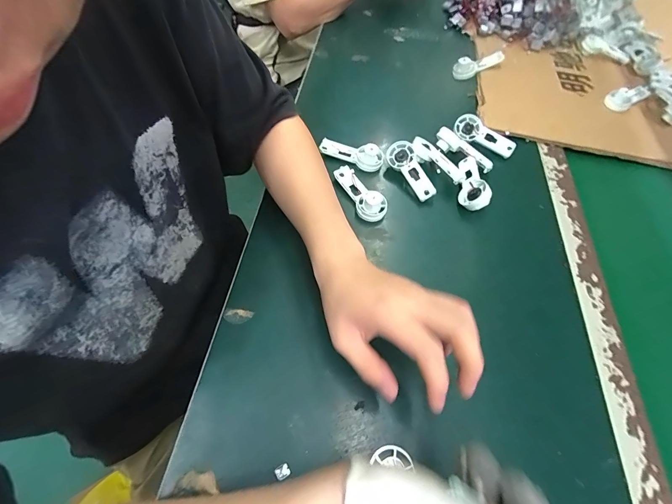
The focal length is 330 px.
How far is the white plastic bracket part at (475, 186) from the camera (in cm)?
45.6
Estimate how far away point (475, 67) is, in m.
0.604
